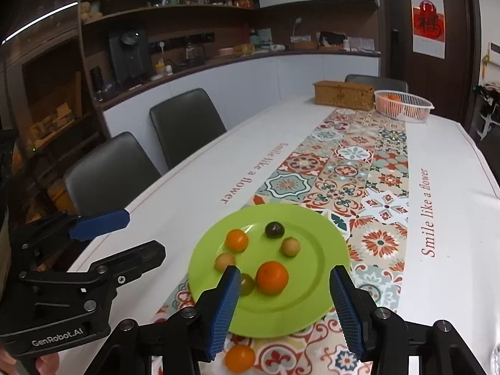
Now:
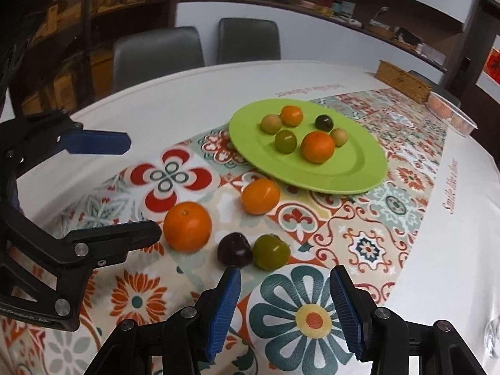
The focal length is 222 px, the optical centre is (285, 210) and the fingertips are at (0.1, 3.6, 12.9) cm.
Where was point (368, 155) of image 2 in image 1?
[327, 249]
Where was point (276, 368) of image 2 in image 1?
out of view
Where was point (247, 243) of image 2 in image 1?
out of view
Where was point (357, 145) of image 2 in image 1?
[314, 240]
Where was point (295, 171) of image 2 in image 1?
[259, 316]
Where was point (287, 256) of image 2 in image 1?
out of view
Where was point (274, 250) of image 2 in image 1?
out of view
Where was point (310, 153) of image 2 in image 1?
[267, 288]
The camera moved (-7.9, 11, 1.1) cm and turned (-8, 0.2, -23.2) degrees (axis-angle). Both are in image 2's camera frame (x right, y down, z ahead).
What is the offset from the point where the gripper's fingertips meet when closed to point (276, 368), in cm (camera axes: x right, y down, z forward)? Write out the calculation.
Same point in image 1: out of view, so can't triangulate
Depth ≈ 12.4 cm
Right of the camera ≈ -0.6 cm
Down from the camera ≈ 10.9 cm
Offset = (right, down, depth) - fingertips = (-0.6, 10.9, 12.4) - (0.1, 3.6, 12.9) = (-0.7, 7.3, -0.5) cm
Between the fingers? no
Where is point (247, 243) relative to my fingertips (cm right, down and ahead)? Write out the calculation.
Same point in image 1: out of view, so can't triangulate
Depth ≈ 16.2 cm
Right of the camera ≈ -2.9 cm
Down from the camera ≈ 2.5 cm
Offset = (right, down, depth) - fingertips = (-2.9, 2.5, 16.2) - (0.1, 3.6, 12.9) = (-3.0, -1.1, 3.3) cm
Between the fingers? no
